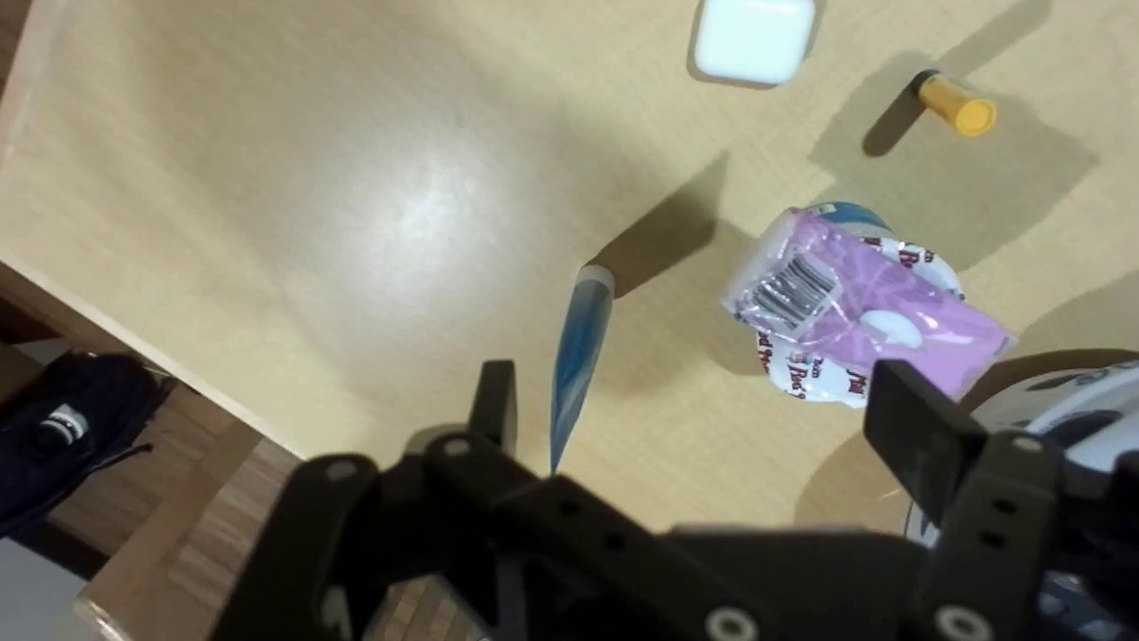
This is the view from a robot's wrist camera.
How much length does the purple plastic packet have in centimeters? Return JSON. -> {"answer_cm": 11.2}
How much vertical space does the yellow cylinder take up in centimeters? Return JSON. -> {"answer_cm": 6.7}
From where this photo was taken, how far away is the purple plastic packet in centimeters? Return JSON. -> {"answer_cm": 28.4}
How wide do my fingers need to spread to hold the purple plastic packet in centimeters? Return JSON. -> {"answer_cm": 4.8}
